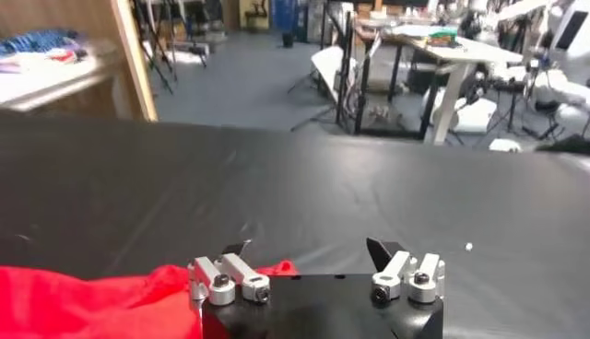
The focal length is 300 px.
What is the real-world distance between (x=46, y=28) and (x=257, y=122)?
5.046 feet

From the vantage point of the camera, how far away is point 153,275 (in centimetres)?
25.1

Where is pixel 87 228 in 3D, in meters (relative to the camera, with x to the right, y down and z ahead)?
(-0.226, 0.058, 0.323)

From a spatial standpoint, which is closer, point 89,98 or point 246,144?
point 246,144

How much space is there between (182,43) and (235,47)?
0.901 metres

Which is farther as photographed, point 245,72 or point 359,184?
point 245,72

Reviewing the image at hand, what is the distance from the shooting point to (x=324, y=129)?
2431 mm

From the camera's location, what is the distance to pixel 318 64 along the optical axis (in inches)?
115.74

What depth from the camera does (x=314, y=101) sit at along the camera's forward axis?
3.060 m

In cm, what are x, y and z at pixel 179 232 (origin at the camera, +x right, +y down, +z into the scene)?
(-12.6, 6.2, 32.5)

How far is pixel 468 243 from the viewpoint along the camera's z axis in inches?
12.86

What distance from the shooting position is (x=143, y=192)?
379 mm

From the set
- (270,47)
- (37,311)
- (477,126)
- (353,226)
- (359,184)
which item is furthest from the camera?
(270,47)

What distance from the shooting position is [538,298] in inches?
10.66

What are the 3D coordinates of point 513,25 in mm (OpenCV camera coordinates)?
(1555, -1071, 2156)

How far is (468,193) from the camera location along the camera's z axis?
405 millimetres

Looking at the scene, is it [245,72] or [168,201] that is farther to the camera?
[245,72]

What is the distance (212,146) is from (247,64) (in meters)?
3.997

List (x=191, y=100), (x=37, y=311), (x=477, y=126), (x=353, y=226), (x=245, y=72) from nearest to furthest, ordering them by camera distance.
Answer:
1. (x=37, y=311)
2. (x=353, y=226)
3. (x=477, y=126)
4. (x=191, y=100)
5. (x=245, y=72)

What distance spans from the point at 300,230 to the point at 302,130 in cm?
212.9

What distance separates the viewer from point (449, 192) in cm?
40.3

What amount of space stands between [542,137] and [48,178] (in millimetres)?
2416

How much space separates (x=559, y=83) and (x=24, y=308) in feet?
5.135
